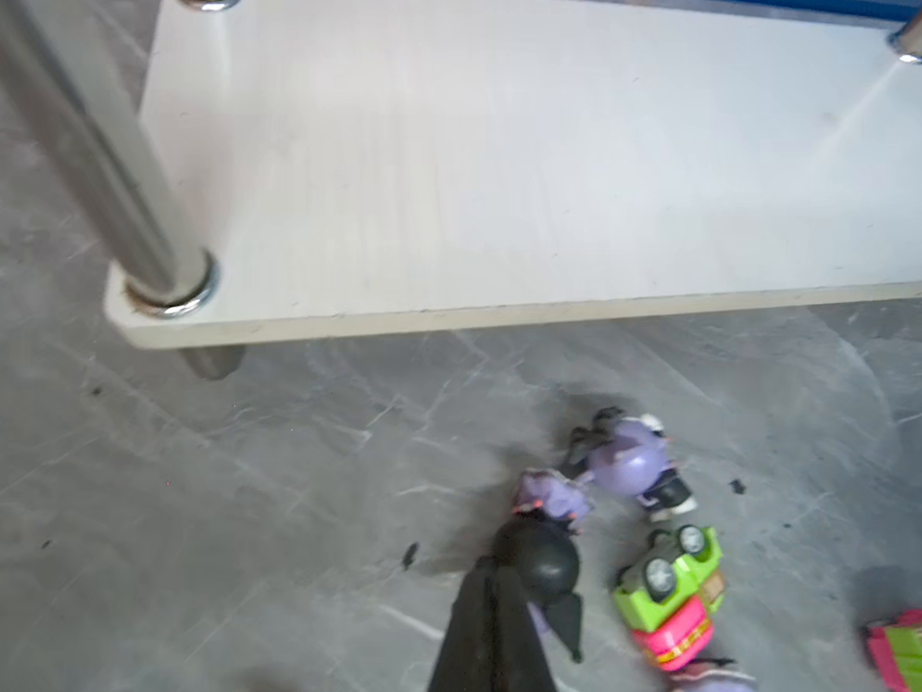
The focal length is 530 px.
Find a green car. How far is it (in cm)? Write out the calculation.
Location: (674, 571)
Edges: (614, 597), (721, 556)
Apparent span = sqrt((721 - 614)^2 + (597 - 556)^2) = 115 px
Actual span: about 4.8 cm
Distance = focal length * actual span / apparent span = 530 * 4.8 / 115 = 22.1 cm
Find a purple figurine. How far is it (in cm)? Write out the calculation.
Location: (616, 454)
Edges: (580, 427), (689, 489)
Apparent span = sqrt((689 - 580)^2 + (489 - 427)^2) = 125 px
Actual span: about 5.8 cm
Distance = focal length * actual span / apparent span = 530 * 5.8 / 125 = 24.6 cm
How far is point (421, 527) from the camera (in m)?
0.231
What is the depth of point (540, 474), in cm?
22.6
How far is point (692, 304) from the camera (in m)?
0.242
